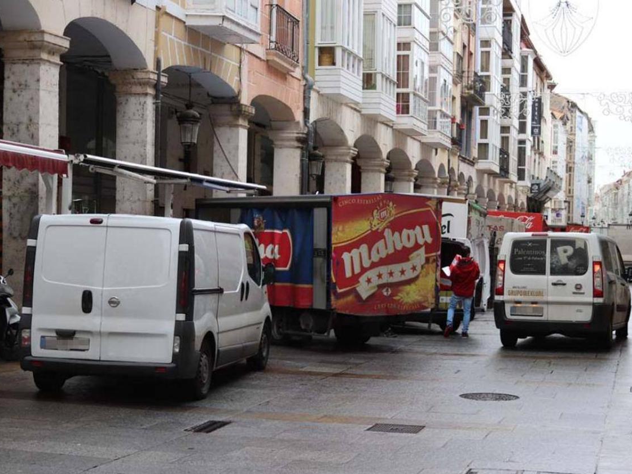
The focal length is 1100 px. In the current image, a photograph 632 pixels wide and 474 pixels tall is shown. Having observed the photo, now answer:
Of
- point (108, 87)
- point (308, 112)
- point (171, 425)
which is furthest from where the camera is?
point (308, 112)

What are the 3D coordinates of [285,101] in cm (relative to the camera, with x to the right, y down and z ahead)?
(-70, -308, 2505)

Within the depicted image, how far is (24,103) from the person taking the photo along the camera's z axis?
1541 cm

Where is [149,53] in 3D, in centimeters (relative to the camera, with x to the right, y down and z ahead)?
(-281, -310, 1860)

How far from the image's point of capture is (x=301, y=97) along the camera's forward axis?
26218mm

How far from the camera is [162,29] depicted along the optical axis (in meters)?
19.0

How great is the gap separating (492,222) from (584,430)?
84.9 ft

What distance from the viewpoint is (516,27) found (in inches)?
2582

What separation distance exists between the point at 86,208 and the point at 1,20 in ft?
16.5

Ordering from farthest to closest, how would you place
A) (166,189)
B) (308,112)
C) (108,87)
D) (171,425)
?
1. (308,112)
2. (108,87)
3. (166,189)
4. (171,425)

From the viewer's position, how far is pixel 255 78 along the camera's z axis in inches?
912

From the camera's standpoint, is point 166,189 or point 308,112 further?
point 308,112

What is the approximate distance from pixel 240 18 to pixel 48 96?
5860mm

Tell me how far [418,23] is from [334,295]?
21.1m

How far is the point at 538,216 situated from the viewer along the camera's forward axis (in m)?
38.9

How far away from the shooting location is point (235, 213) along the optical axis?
18.3m

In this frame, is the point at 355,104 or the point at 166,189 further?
the point at 355,104

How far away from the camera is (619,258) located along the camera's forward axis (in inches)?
801

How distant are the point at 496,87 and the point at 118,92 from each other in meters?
39.1

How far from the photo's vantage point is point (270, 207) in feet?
58.3

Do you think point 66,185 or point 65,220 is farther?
point 66,185

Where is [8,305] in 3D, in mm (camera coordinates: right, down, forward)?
(-3872, 862, 13818)

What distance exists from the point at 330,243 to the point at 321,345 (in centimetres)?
209
